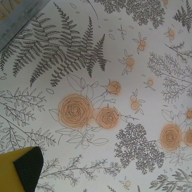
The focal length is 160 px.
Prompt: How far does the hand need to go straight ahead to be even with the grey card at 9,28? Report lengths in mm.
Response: Only counting the approach direction, the grey card at 9,28 is forward of the fingertip plane by 106 mm.

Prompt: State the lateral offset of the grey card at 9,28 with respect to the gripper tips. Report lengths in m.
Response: I need to move sideways to line up with the grey card at 9,28, and the move is 0.112 m to the left.

